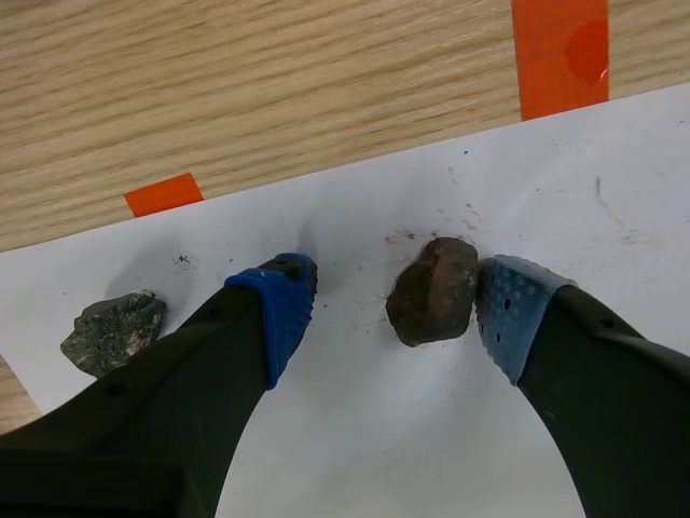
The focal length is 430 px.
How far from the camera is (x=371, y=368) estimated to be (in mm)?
130

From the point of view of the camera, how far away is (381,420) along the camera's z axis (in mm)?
138

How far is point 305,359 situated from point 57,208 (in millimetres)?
80

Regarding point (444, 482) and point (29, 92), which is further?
point (444, 482)

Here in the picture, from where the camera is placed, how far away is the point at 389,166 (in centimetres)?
10.6

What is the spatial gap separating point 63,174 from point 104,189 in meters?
0.011

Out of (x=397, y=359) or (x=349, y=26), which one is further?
(x=397, y=359)

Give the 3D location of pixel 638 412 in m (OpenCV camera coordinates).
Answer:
(0.052, 0.026, 0.075)

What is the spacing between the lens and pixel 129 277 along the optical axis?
0.119 metres

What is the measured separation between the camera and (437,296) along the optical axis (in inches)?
4.10

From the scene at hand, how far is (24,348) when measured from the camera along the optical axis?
0.422 ft

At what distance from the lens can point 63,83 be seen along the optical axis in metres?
0.100

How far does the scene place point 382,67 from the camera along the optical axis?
0.098 meters

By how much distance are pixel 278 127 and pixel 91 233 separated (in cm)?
5.9

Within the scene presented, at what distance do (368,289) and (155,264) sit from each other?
0.060m

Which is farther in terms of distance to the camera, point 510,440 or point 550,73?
point 510,440

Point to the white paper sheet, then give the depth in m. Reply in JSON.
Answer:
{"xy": [410, 433], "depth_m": 0.140}

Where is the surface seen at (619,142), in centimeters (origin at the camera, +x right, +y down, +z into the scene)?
(6.6, -3.1, 10.3)
